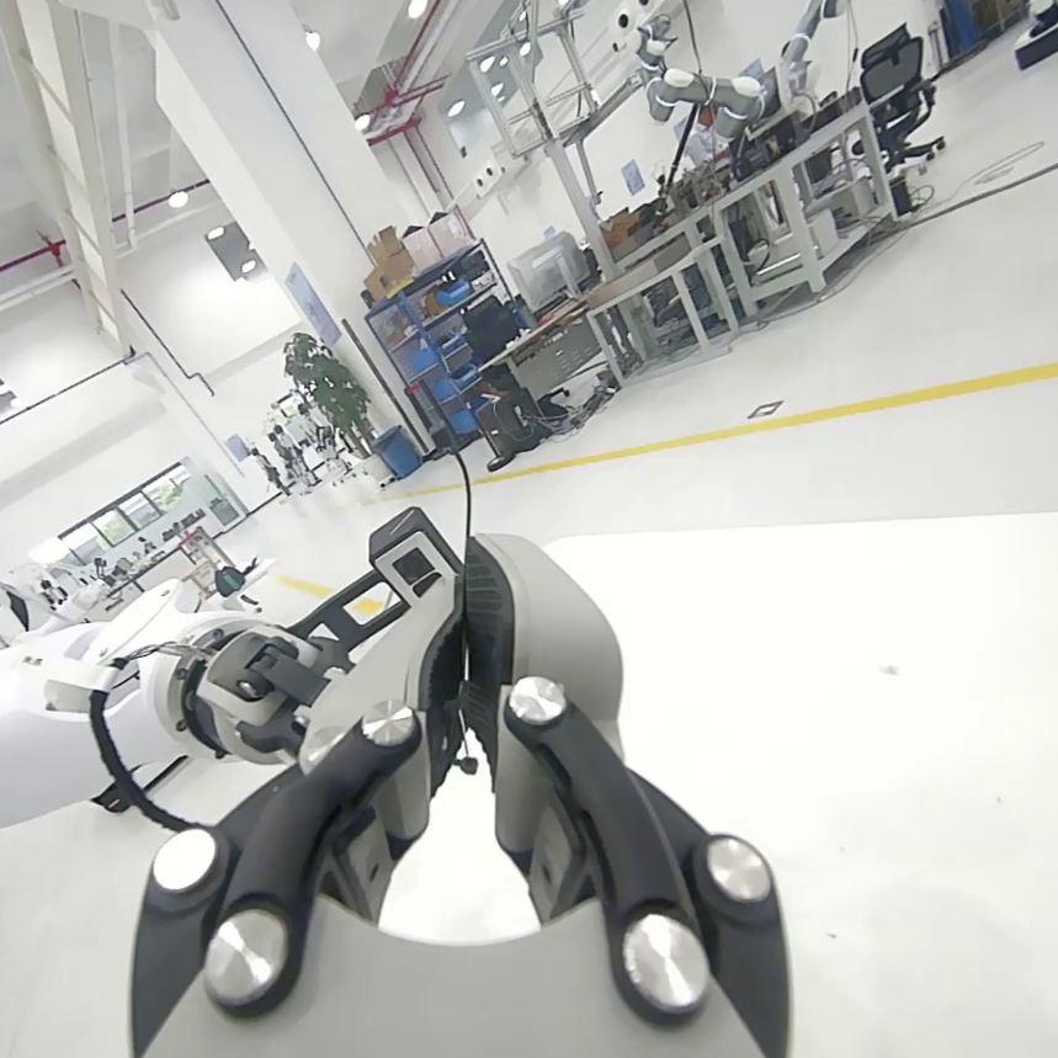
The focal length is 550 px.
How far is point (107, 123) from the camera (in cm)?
503.7
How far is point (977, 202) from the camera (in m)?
3.062
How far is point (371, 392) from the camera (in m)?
5.107
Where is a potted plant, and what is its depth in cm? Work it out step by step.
Location: (323, 379)
Endpoints: (288, 343), (374, 435)
Size in pixels = sqrt((374 - 288)^2 + (435 - 343)^2) = 126 px
Physical size: about 125.9 cm
Depth = focal length * physical size / size in pixels = 550 * 125.9 / 126 = 549.6 cm
